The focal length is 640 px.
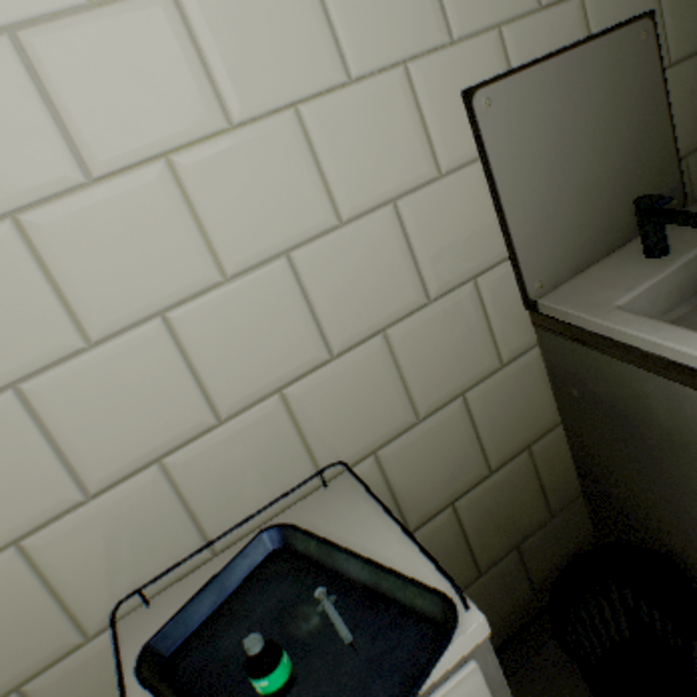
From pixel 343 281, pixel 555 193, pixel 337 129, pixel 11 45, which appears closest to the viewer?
pixel 11 45

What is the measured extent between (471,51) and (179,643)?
125 centimetres

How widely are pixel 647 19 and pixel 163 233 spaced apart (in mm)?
1250

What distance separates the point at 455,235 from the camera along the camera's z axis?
1.39 m

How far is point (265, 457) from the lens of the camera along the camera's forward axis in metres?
1.37

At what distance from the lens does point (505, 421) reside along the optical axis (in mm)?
1605

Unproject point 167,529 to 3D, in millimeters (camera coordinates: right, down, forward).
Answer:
(-332, 332, 1328)

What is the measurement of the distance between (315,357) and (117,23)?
696mm

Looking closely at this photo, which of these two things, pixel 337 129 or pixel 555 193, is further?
pixel 555 193

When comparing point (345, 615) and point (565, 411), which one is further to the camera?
point (565, 411)

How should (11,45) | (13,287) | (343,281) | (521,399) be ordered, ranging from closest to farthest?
(11,45), (13,287), (343,281), (521,399)

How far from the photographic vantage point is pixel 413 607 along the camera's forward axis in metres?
1.05

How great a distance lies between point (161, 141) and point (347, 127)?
0.35 meters

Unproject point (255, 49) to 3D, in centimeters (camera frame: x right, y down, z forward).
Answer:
(-16, -54, 112)

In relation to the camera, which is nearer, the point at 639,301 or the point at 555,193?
the point at 639,301

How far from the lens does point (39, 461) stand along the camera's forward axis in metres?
1.20

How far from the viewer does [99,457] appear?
123 cm

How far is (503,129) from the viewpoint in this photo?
1.35 meters

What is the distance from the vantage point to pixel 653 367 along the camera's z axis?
1.21 meters

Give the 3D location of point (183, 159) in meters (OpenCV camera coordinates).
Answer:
(-0.28, -0.34, 1.13)

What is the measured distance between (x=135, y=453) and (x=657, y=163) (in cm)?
141

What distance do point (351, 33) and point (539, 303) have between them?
0.73 meters

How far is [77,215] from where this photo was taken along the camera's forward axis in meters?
1.10
